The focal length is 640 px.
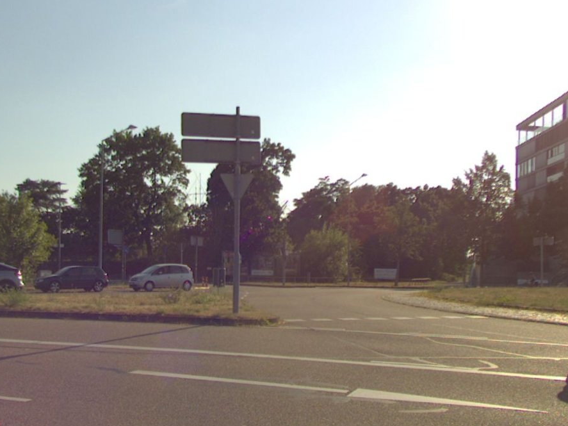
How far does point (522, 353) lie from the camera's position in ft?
36.4

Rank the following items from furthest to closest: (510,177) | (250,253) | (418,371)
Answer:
(250,253) → (510,177) → (418,371)

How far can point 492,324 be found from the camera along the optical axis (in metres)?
17.0

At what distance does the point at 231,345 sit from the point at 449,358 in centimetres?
375

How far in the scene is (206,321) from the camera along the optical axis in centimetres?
1460

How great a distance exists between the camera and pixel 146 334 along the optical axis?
13386mm

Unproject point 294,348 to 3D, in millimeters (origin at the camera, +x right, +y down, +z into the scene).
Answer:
(178, 2362, 11417)

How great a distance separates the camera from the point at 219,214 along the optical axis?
72.7 m

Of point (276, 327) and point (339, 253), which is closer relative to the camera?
point (276, 327)

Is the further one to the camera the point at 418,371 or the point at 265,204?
the point at 265,204

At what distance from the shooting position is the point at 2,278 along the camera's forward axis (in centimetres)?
2427

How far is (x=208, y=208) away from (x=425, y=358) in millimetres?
66071

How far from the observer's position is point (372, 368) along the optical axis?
30.5ft

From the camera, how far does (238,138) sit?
1569cm

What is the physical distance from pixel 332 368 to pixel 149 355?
120 inches

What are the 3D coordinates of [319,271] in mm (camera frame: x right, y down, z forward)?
(4072, 6958, 77933)

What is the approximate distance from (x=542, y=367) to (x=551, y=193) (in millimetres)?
64443

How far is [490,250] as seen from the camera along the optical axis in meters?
64.9

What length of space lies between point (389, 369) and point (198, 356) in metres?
3.12

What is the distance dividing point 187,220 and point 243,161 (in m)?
60.2

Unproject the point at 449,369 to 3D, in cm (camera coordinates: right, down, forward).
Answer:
(234, 218, 943)

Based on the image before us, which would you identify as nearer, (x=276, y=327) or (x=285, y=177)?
(x=276, y=327)

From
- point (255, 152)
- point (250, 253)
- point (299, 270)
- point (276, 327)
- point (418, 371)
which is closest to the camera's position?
point (418, 371)
